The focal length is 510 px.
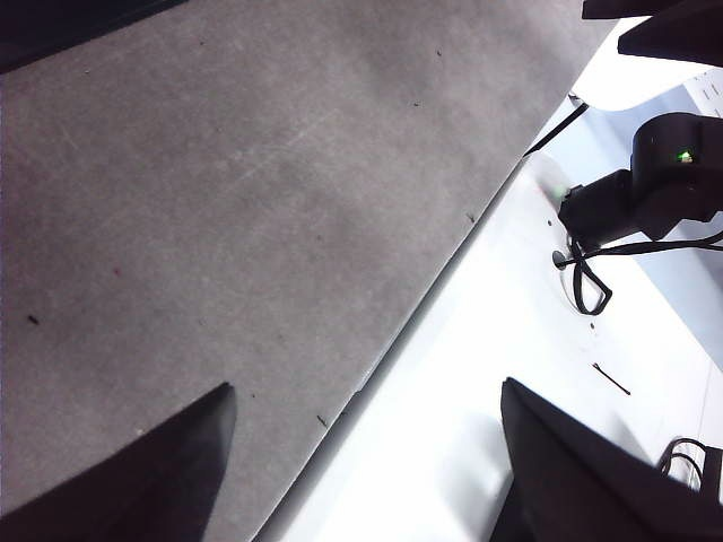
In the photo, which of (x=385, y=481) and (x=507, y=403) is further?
(x=385, y=481)

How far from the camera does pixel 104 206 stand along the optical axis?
26.8 cm

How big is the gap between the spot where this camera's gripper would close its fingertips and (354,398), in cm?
20.8

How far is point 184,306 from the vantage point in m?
0.278

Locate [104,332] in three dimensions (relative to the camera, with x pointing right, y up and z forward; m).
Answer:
(-0.130, -0.030, 0.252)

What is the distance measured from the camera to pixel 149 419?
25.3cm

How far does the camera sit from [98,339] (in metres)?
0.250

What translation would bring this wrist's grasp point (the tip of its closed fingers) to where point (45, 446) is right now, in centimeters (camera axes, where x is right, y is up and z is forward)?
(-14.4, -4.8, 10.4)

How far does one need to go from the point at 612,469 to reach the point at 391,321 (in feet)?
0.907

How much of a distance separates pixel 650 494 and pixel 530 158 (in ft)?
1.567

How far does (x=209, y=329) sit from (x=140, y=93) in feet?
0.466

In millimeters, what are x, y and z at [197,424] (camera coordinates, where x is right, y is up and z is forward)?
(-33, -29, 99)

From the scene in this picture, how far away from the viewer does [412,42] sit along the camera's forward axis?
1.500 feet

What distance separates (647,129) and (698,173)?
0.217ft

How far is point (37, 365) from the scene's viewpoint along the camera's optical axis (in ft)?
0.765

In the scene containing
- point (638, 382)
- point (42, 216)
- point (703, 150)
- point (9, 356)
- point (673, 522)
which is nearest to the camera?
point (673, 522)

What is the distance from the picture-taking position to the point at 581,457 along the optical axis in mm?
84

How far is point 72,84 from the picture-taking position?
276 millimetres

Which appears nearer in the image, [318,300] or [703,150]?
[318,300]

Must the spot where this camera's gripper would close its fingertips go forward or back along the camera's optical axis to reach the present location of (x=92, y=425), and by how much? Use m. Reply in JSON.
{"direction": "forward", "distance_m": 0.116}

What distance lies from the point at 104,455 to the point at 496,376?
274 millimetres

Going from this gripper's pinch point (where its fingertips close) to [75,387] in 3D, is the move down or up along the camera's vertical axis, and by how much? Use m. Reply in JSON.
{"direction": "down", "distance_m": 0.024}

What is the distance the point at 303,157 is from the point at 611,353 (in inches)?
13.87

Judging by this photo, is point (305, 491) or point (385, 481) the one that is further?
point (385, 481)

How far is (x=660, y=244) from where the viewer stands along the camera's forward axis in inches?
18.31

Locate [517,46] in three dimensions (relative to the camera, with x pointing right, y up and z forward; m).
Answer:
(0.161, 0.245, 0.560)

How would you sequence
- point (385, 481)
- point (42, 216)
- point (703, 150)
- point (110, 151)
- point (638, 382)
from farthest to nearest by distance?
point (638, 382)
point (703, 150)
point (385, 481)
point (110, 151)
point (42, 216)
